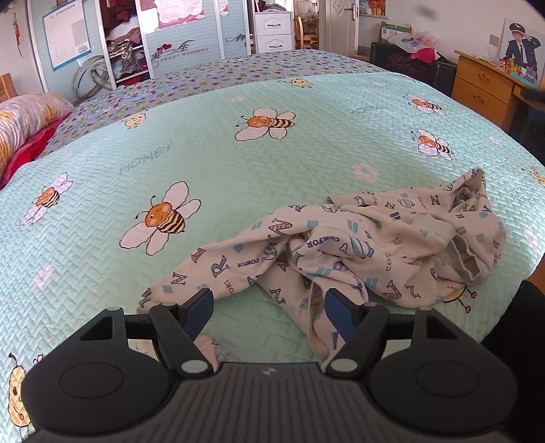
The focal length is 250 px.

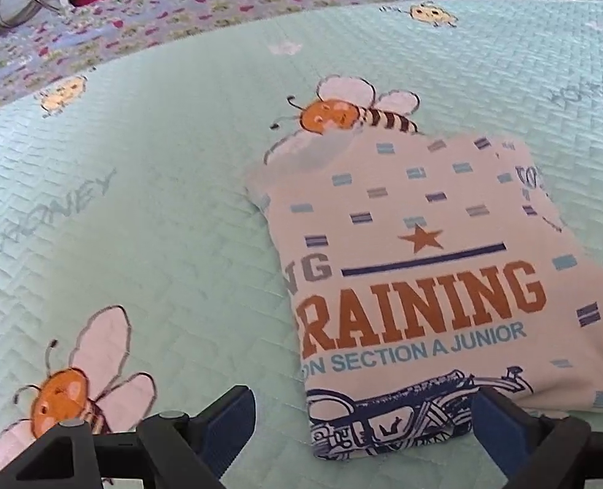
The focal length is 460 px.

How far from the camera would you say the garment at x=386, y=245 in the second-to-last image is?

about 231 mm

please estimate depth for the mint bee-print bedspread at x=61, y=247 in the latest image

about 341 mm

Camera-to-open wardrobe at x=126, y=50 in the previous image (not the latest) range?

about 1583 mm

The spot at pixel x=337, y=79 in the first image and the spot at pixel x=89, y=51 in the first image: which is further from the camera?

the spot at pixel x=89, y=51 in the first image

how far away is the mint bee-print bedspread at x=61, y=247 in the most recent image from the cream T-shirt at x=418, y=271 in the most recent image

about 281 mm

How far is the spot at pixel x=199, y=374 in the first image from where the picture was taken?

about 56 mm

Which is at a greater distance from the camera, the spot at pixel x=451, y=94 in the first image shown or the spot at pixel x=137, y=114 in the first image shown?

the spot at pixel x=451, y=94 in the first image shown

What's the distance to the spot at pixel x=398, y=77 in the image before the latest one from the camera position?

about 873 mm

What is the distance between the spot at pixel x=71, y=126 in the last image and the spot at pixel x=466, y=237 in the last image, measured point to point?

about 477 mm

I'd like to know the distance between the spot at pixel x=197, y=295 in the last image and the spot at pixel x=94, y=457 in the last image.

about 210 mm

